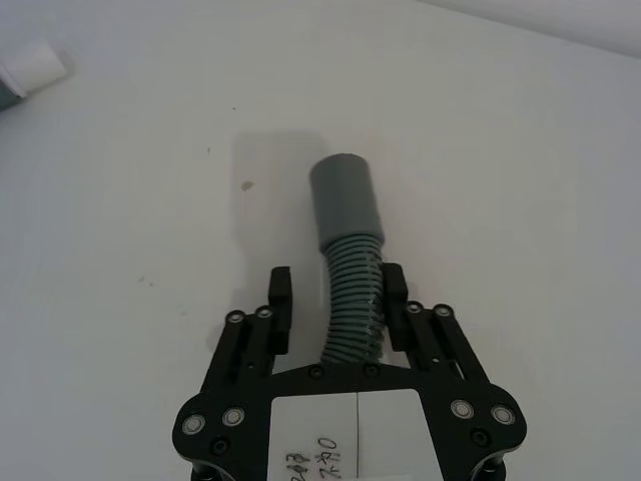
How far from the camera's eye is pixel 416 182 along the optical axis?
0.191 meters

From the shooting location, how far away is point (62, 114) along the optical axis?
0.681ft

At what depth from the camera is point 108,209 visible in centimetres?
19.4

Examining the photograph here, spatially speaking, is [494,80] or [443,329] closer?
[443,329]

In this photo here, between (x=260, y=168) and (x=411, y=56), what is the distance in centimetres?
10.1

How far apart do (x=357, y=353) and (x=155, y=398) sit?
0.290 feet

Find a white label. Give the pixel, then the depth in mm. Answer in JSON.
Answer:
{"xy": [346, 426], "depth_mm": 103}

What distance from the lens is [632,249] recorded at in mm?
176

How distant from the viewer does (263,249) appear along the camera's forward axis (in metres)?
0.186

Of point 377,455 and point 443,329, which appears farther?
point 443,329

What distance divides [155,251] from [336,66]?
133 millimetres

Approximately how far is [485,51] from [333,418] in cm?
20.0

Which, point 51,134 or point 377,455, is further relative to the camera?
point 51,134

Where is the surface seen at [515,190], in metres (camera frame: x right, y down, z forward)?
(0.094, -0.024, 0.187)

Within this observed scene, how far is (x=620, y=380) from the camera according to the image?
0.162 metres

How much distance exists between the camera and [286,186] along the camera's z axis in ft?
0.638

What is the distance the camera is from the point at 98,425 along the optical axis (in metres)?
0.165

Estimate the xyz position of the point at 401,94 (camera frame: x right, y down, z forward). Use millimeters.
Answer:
(43, -76, 203)
